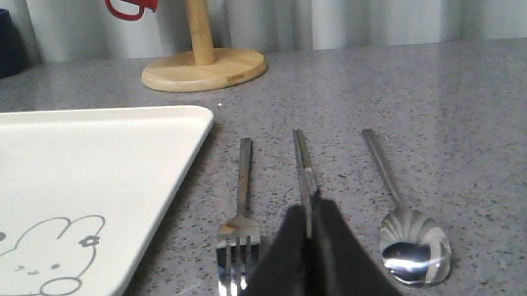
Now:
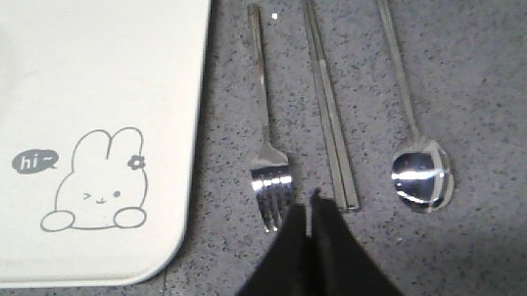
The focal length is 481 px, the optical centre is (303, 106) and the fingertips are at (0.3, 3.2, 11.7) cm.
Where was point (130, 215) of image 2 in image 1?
[62, 284]
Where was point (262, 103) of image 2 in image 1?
[240, 194]
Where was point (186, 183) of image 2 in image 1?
[135, 254]
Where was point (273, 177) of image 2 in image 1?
[240, 239]
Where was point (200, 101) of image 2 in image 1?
[174, 195]
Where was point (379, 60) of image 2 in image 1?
[366, 171]
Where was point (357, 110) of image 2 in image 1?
[341, 204]
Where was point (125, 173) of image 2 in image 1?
[73, 250]
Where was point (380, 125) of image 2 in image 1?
[367, 216]
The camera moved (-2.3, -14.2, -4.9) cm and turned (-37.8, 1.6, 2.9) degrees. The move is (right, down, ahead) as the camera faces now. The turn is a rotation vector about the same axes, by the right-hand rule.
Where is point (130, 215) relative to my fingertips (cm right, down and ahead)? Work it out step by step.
Match in image 1: (62, 284)
Lens distortion: small
Without the rotation = (62, 284) rotated by (37.8, -1.6, -2.9) degrees = (52, -33)
Shift in y = -33 - 215 = -248 px
Pixels from centre = -33 - 106 = -139 px
Depth = (focal length · move down - pixels from centre · move ahead) / shift = (481 · (-14.2) - (-139) · (-4.9)) / (-248) = (-6830.2 - 681.1) / (-248) = -7511.3 / (-248) = 30.3 cm
Right of the camera = (x - centre x) · depth / focal length = (130 - 303) · 30.3 / 481 = -10.9 cm
Down from the camera = (y - centre y) · depth / focal length = (215 - 106) · 30.3 / 481 = 6.9 cm
From the fingertips = (right, down, depth) - fingertips = (-10.9, 6.9, 30.3) - (0.3, 3.2, 11.7) = (-11.2, 3.7, 18.6) cm
Between the fingers? no
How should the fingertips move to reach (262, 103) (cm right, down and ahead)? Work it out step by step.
Match in image 1: (240, 194)
Lens distortion: small
Without the rotation = (240, 194) rotated by (37.8, -1.6, -2.9) degrees = (214, -140)
Shift in y = -140 - 103 = -243 px
Pixels from centre = -140 - 106 = -246 px
Depth = (focal length · move down - pixels from centre · move ahead) / shift = (481 · (-14.2) - (-246) · (-4.9)) / (-243) = (-6830.2 - 1205.4) / (-243) = -8035.6 / (-243) = 33.1 cm
Right of the camera = (x - centre x) · depth / focal length = (262 - 303) · 33.1 / 481 = -2.8 cm
Down from the camera = (y - centre y) · depth / focal length = (103 - 106) · 33.1 / 481 = -0.2 cm
From the fingertips = (right, down, depth) - fingertips = (-2.8, -0.2, 33.1) - (0.3, 3.2, 11.7) = (-3.1, -3.4, 21.4) cm
Between the fingers? no
